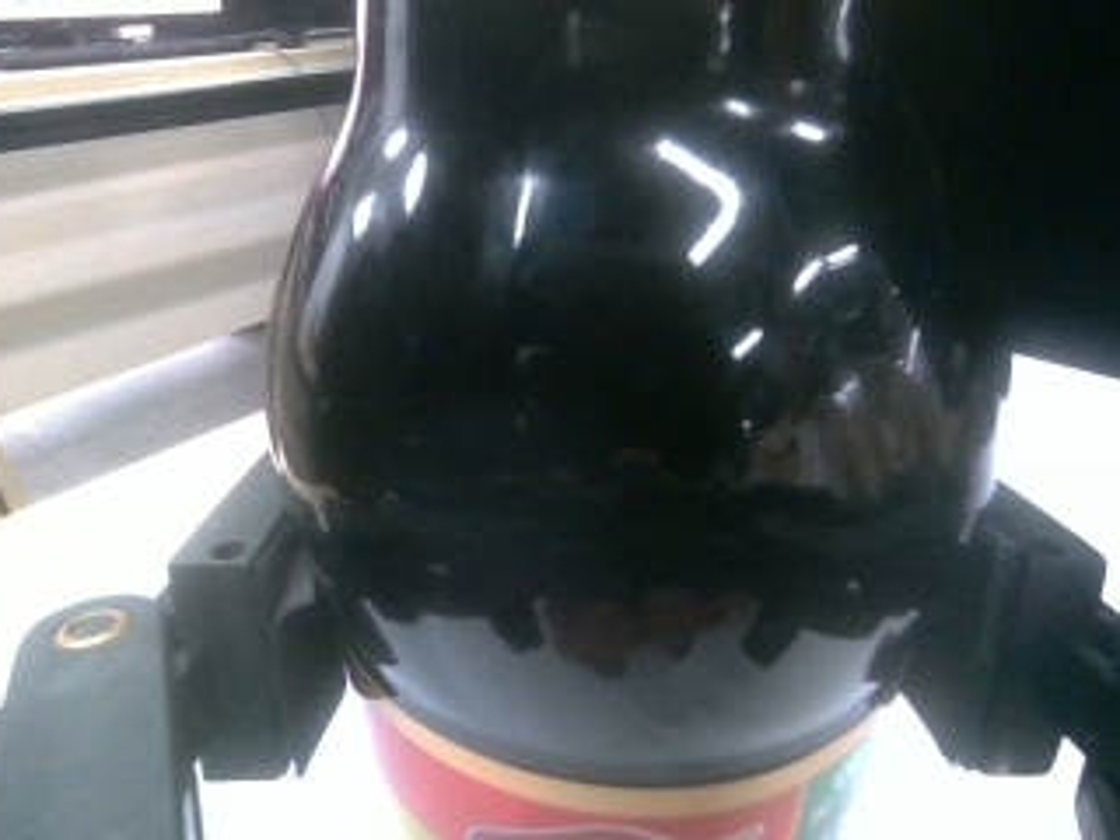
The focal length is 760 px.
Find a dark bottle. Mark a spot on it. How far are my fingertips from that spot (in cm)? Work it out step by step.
Where the fingertips would meet: pixel (594, 463), depth ≈ 11.2 cm
Dark bottle: pixel (642, 376), depth ≈ 5.2 cm
Forward = object depth − fingertip depth = 5.2 − 11.2 = -6.0 cm
Right of the fingertips ≈ -0.2 cm
Down from the fingertips ≈ -1.0 cm
Total distance = √(forward² + right² + down²) = √((-6.0)² + (-0.2)² + (-1.0)²) = 6.1 cm
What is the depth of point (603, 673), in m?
0.061
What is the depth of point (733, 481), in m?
0.054
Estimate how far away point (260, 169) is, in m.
1.463
